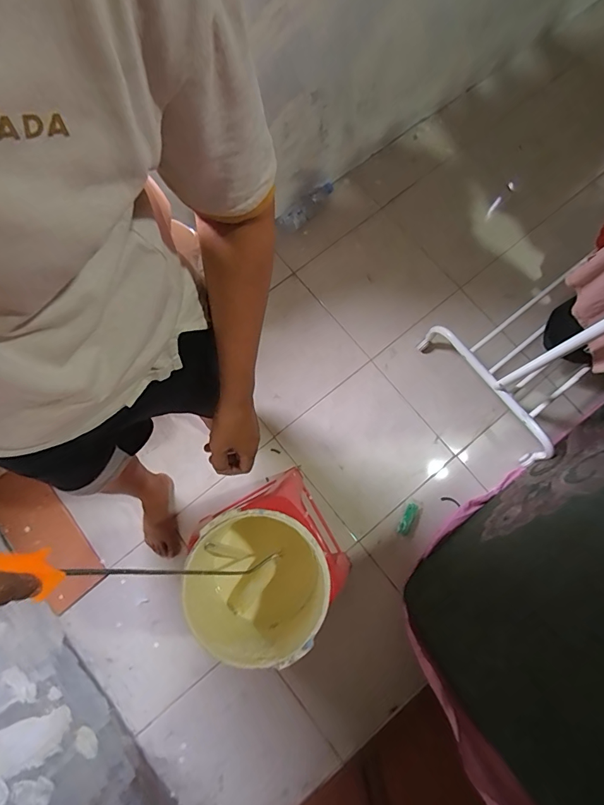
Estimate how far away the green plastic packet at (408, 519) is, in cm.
124.4
